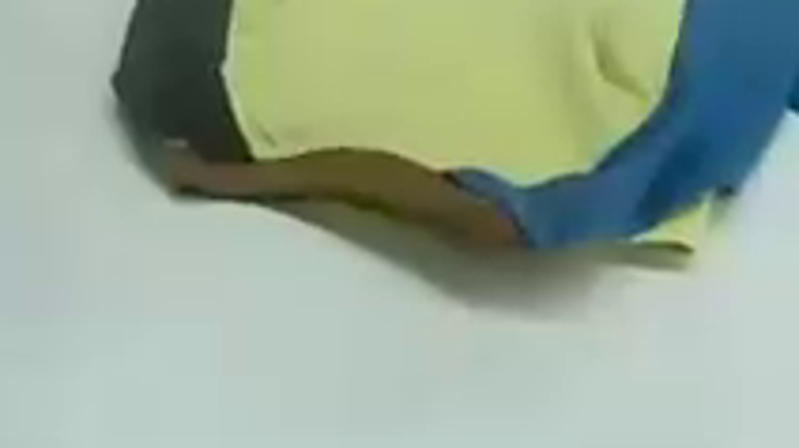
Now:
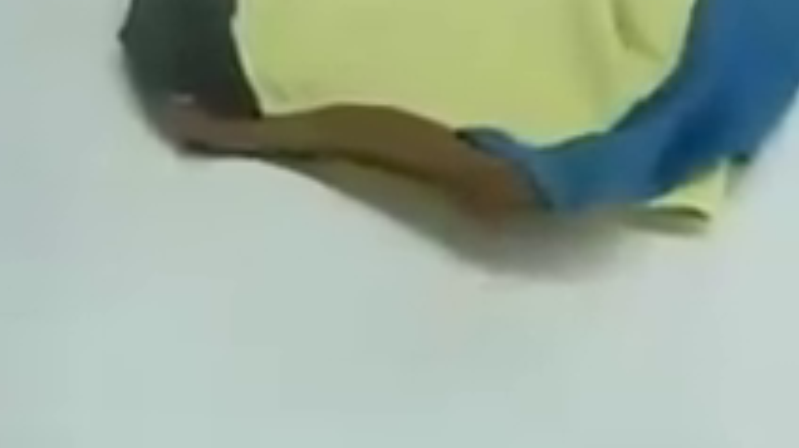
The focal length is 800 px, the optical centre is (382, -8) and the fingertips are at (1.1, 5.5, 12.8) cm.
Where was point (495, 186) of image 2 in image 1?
[481, 225]
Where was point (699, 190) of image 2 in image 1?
[683, 224]
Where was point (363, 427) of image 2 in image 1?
out of view
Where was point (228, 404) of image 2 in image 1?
[223, 438]
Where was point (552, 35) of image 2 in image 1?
[535, 75]
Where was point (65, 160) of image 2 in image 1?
[59, 202]
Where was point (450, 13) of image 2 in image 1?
[436, 55]
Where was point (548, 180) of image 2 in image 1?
[532, 218]
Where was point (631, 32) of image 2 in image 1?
[614, 69]
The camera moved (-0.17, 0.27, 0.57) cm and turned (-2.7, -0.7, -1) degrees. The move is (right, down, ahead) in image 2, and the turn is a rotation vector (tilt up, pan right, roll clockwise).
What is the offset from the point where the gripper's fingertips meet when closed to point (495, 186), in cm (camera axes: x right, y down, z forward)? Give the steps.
Match in image 1: (481, 225)
Lens distortion: small
Corrected for the turn = (481, 225) rotated by (2.7, 0.7, 1) degrees = (486, 187)
Parallax in x = 486 - 495 = -9 px, too small to triangulate
Depth by eye ≈ 24.2 cm
Right of the camera ≈ 3.5 cm
Down from the camera ≈ 6.0 cm
From the fingertips = (right, down, depth) - fingertips = (3.5, 6.0, 24.2) - (1.1, 5.5, 12.8) = (2.4, 0.5, 11.4) cm
Between the fingers? no
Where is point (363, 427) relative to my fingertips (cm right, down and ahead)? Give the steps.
Match in image 1: out of view, so can't triangulate
Depth by eye ≈ 18.4 cm
Right of the camera ≈ -0.5 cm
Down from the camera ≈ 11.2 cm
From the fingertips = (right, down, depth) - fingertips = (-0.5, 11.2, 18.4) - (1.1, 5.5, 12.8) = (-1.6, 5.7, 5.6) cm
Between the fingers? no
